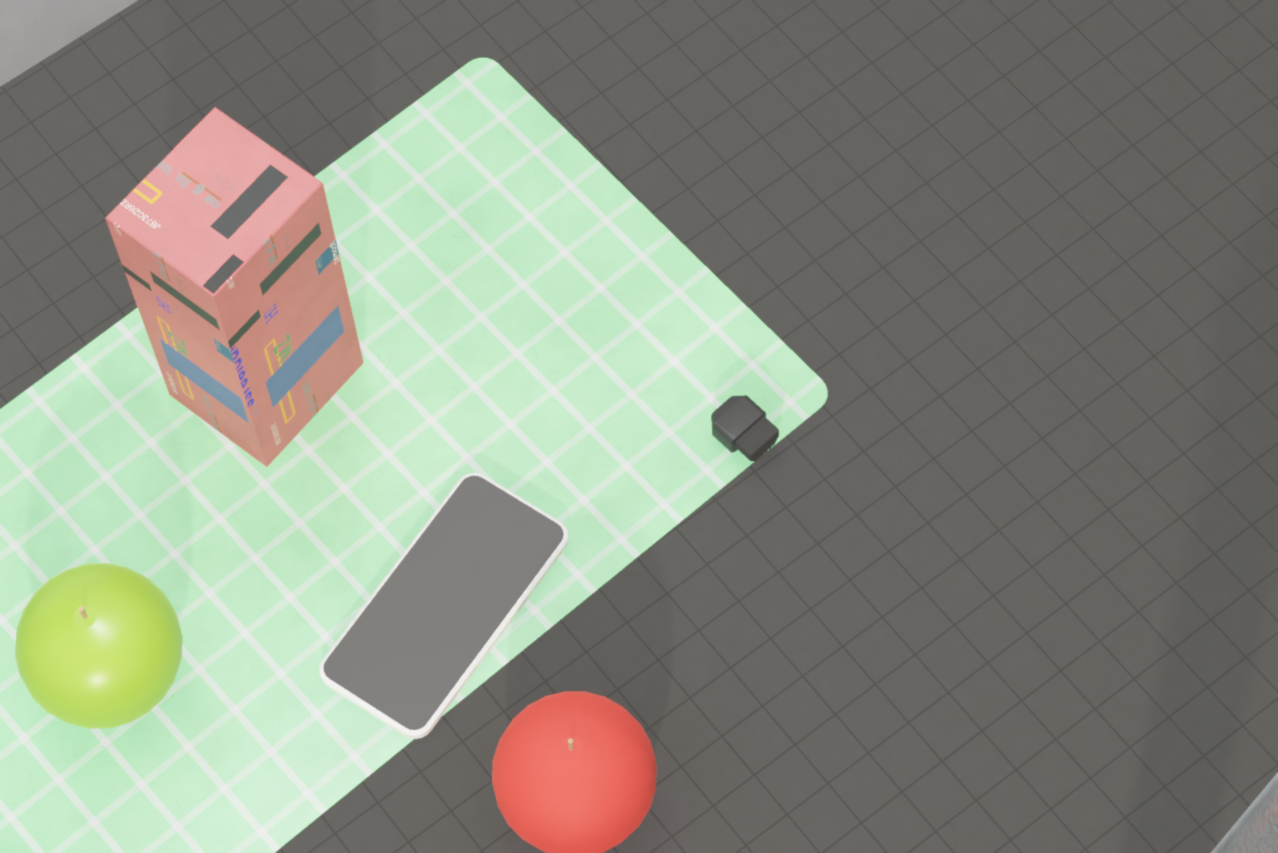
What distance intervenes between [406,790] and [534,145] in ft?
1.267

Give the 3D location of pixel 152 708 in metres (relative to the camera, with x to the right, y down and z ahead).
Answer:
(-0.247, 0.143, 1.544)

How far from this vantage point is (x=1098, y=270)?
167.1cm

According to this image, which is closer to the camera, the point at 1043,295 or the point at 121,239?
the point at 121,239

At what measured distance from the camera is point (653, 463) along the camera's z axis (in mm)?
1625

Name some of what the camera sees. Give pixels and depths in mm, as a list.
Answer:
- phone [443,605]: 1583 mm

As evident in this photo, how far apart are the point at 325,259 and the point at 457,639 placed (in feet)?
0.685

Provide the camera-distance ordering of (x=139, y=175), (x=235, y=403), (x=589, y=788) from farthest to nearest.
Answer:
(x=139, y=175) → (x=235, y=403) → (x=589, y=788)

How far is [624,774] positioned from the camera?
4.850 ft

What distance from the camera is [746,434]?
5.297 feet

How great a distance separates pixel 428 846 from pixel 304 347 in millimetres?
265

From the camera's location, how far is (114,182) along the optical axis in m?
1.709

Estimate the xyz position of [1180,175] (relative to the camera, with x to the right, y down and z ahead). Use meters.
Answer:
(0.302, -0.140, 1.696)

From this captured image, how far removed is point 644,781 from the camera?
148.9 centimetres

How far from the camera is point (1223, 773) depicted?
60.71 inches

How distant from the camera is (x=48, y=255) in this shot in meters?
1.689

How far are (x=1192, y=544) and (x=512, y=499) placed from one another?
359 millimetres
